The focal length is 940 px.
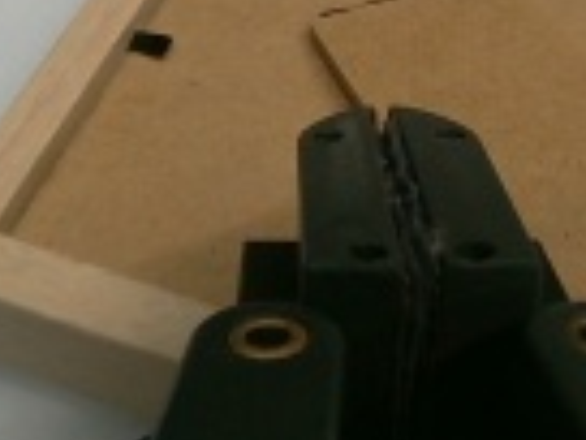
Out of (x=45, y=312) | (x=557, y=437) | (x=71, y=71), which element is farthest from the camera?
(x=71, y=71)

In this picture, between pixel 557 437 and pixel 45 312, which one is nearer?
pixel 557 437

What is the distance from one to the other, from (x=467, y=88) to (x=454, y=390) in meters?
0.076

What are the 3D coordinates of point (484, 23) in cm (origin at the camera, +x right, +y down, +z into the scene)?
(3.2, -3.3, 15.3)

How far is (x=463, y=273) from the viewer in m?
0.074

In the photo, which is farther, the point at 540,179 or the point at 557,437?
the point at 540,179

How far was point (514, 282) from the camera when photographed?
75 mm

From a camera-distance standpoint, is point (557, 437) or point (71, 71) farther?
point (71, 71)

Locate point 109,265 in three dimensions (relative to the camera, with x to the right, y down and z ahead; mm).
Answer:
(-25, 6, 131)

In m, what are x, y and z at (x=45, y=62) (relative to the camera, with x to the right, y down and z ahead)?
(-0.039, -0.025, 0.147)

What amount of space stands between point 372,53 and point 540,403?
0.089m

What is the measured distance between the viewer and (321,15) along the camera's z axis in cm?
15.7

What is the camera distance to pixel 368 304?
76 millimetres

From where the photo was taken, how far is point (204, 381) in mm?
67

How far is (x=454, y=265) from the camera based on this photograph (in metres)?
0.074

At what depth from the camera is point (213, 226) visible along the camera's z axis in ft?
0.441

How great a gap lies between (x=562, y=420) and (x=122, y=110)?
0.097m

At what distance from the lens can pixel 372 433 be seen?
0.259 feet

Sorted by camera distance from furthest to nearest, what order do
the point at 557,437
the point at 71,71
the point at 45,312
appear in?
the point at 71,71
the point at 45,312
the point at 557,437

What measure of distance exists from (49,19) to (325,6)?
0.064m

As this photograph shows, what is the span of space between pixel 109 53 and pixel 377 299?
3.48 inches

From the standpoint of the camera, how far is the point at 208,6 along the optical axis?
15.9cm
